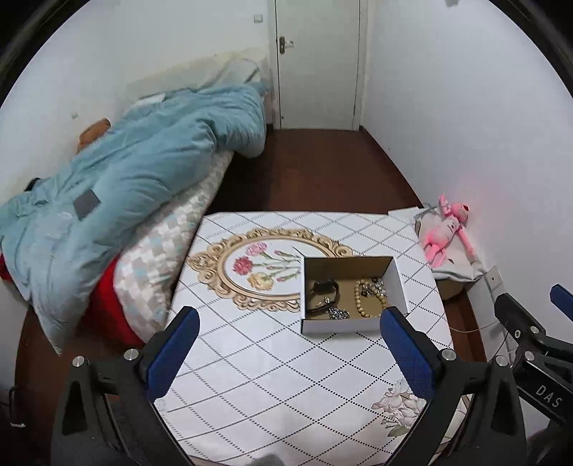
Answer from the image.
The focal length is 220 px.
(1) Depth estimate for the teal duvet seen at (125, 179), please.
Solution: 42.0 centimetres
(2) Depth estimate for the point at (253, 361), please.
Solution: 32.5 centimetres
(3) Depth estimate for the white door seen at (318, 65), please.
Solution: 154.8 centimetres
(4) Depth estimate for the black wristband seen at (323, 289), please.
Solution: 39.9 centimetres
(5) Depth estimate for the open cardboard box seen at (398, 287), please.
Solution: 34.6 centimetres
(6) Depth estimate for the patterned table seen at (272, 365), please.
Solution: 32.1 centimetres
